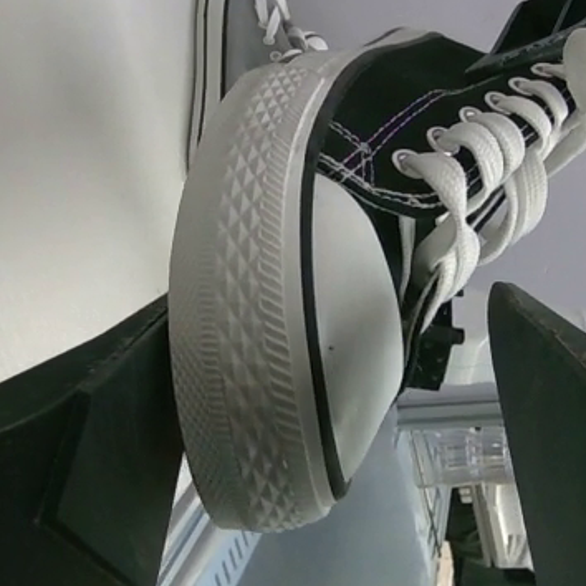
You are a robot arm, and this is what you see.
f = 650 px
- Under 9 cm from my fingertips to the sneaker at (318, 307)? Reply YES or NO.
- YES.
